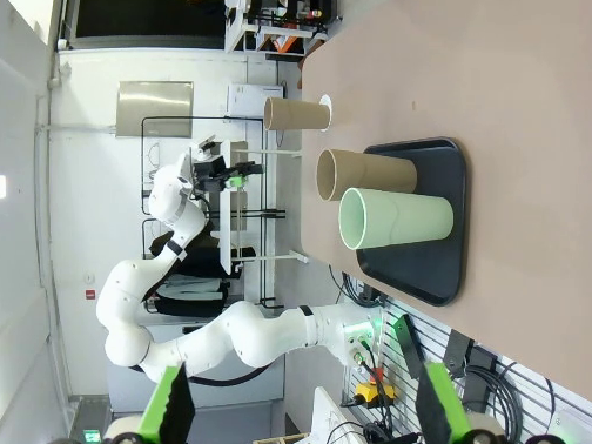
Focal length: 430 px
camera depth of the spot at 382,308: 1092 mm
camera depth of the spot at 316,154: 1166 mm
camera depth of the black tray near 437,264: 650 mm
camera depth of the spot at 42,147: 3711 mm
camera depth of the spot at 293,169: 3942 mm
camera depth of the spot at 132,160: 4159 mm
